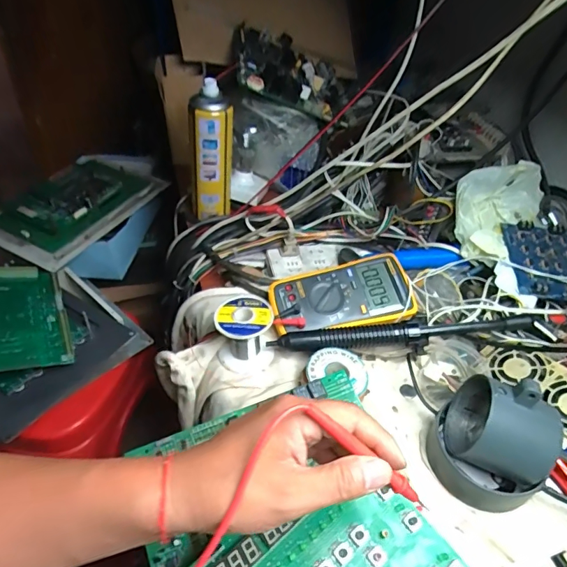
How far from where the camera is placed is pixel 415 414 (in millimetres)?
501

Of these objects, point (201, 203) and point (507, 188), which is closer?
point (507, 188)

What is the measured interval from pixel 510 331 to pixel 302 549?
0.340 meters

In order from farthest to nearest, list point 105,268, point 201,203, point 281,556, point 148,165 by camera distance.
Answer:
1. point 148,165
2. point 105,268
3. point 201,203
4. point 281,556

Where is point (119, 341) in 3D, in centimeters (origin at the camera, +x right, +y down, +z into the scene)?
(-26.0, 9.2, 71.3)

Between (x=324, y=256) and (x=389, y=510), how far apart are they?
15.29 inches

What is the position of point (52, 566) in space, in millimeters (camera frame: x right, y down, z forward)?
(-141, 173, 274)

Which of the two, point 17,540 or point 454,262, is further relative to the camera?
point 454,262

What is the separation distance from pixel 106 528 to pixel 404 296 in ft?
1.357

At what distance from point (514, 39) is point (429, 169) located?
0.770 feet

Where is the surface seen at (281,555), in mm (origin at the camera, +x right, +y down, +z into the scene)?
(-1, 208, 342)

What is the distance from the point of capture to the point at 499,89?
84.5cm

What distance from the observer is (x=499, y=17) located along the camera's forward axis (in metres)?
0.547

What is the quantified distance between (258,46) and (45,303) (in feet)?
1.899

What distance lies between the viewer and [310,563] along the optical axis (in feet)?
1.119

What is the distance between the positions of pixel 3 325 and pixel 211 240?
318mm

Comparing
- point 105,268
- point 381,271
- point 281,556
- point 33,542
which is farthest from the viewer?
point 105,268

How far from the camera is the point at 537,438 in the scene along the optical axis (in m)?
0.392

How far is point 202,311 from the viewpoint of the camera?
0.592m

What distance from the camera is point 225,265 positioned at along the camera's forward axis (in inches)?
25.42

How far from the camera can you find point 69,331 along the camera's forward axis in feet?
2.211

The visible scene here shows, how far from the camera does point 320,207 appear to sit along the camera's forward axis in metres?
0.692

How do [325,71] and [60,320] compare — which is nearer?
[60,320]
